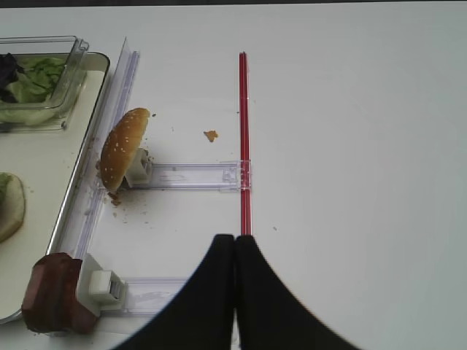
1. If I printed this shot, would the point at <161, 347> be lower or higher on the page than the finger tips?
In the shot, the point at <161, 347> appears lower than the finger tips.
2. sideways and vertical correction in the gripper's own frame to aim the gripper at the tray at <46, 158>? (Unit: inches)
The in-plane displacement from the gripper axis to the tray at <46, 158> amounts to 8.8 in left and 3.0 in down.
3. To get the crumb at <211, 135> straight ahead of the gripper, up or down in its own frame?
In gripper coordinates, the vertical direction toward the crumb at <211, 135> is down.
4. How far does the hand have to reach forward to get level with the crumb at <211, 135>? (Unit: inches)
Roughly 13.0 in.
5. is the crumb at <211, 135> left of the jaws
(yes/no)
yes
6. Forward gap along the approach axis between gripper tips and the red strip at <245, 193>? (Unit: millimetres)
Close to 256 mm.
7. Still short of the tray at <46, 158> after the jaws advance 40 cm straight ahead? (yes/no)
no
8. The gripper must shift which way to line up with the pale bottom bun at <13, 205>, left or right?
left
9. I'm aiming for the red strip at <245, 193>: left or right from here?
Looks like right.
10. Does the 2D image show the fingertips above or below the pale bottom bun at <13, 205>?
The fingertips appear below the pale bottom bun at <13, 205> in the 2D image.
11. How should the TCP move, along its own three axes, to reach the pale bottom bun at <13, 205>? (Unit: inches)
Move 9.0 in left, 4.1 in down and 9.2 in forward.
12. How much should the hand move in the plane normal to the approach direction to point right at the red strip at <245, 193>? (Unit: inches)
The alignment correction needed for the red strip at <245, 193> in the gripper's frame is 0.5 in right and 4.0 in down.
